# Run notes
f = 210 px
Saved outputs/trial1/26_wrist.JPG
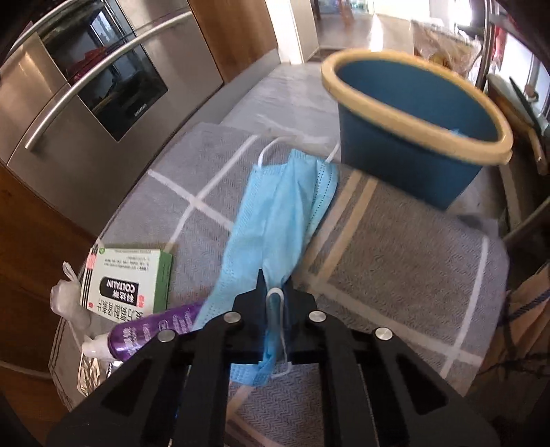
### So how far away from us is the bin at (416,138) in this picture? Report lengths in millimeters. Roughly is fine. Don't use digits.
One hundred twenty-three millimetres.

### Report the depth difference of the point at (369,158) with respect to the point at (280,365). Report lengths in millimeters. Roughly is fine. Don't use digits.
Ninety-two millimetres.

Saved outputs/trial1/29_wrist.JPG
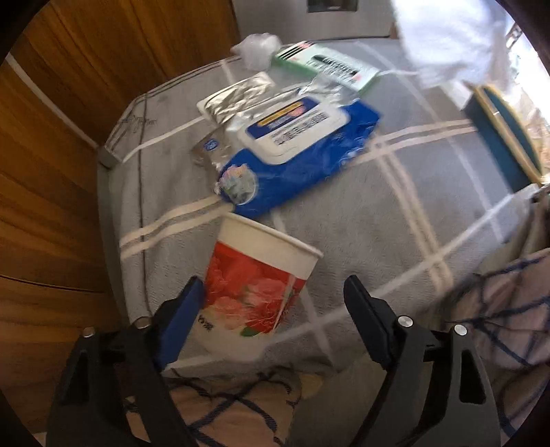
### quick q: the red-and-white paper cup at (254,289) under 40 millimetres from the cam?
Nope.

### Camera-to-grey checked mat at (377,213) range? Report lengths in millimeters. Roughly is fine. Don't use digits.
One hundred sixty-five millimetres.

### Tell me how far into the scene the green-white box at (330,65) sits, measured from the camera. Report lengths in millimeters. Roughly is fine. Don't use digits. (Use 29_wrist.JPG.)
Two hundred three millimetres.

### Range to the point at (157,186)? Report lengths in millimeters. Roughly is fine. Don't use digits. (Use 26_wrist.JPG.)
Two hundred eleven millimetres.

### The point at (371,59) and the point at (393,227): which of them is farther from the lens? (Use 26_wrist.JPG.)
The point at (371,59).

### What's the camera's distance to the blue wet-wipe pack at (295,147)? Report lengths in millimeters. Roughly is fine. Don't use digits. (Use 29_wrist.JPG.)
One hundred fifty-seven millimetres.

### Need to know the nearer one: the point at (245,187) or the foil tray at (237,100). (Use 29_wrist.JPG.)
The point at (245,187).

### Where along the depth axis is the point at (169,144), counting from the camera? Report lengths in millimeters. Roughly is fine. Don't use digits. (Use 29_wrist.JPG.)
Two hundred six millimetres.

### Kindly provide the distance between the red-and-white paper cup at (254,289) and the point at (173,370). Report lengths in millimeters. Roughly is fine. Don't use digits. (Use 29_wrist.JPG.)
One hundred thirty millimetres.

